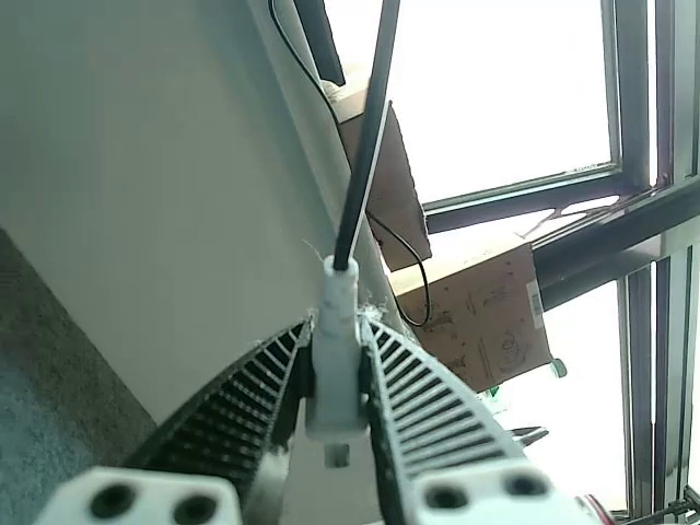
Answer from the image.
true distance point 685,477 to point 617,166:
85.0 cm
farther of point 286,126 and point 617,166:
Point 617,166
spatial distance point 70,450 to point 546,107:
75.1 cm
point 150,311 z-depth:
44.3 cm
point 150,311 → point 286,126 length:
20.3 cm
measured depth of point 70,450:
36.6 cm
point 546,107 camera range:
76.7 cm
